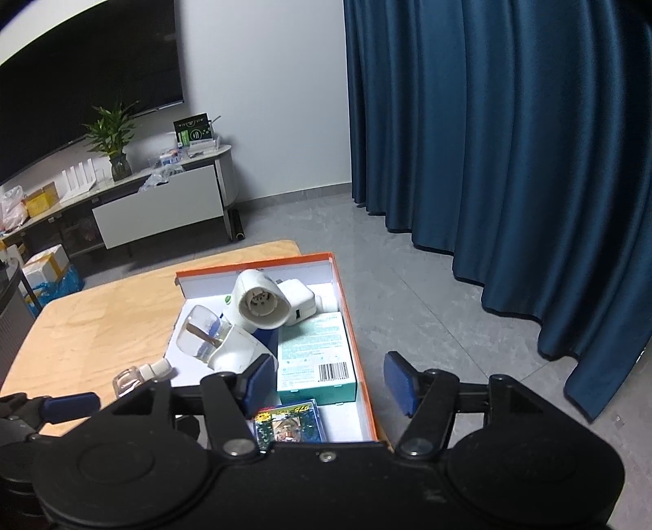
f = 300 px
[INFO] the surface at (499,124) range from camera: 0.68 m
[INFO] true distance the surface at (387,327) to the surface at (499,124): 0.70 m
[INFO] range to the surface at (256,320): 0.26 m
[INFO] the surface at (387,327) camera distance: 0.90 m
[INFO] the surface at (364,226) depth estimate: 1.47 m
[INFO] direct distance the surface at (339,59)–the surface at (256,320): 1.65 m
